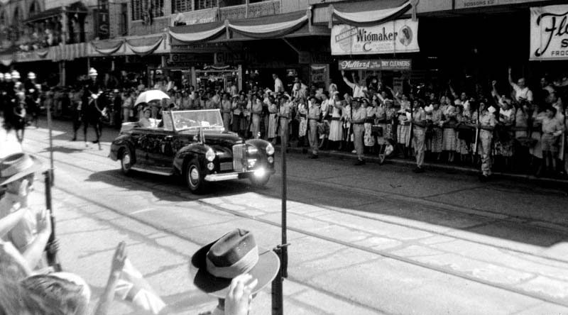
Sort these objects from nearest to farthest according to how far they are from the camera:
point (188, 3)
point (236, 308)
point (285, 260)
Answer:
point (236, 308), point (285, 260), point (188, 3)

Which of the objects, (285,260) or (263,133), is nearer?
(285,260)

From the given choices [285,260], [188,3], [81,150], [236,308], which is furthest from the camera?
[188,3]

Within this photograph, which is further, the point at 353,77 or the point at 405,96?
the point at 353,77

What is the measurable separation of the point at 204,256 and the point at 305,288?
3613mm

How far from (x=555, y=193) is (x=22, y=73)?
4621 centimetres

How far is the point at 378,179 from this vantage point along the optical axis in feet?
43.6

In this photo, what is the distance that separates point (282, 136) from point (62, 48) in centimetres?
3036

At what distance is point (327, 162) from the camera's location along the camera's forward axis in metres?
16.1

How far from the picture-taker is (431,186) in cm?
1233

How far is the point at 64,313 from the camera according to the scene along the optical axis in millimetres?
2447

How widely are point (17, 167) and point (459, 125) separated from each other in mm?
11163

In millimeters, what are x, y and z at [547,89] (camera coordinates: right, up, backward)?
(6288, 1621, -14531)

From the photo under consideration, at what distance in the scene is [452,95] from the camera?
16875mm

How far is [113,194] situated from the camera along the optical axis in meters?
11.9

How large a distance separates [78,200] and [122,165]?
2.94 meters

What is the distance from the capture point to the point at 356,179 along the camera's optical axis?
13258 mm

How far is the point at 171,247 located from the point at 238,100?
1318cm

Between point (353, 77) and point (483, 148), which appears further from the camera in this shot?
point (353, 77)

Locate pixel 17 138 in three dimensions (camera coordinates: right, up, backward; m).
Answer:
(-8.91, 0.63, -20.31)

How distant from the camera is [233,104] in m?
21.0

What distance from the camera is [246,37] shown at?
19.7 metres

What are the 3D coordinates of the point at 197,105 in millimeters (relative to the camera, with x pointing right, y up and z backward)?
(-3324, 2011, -23422)
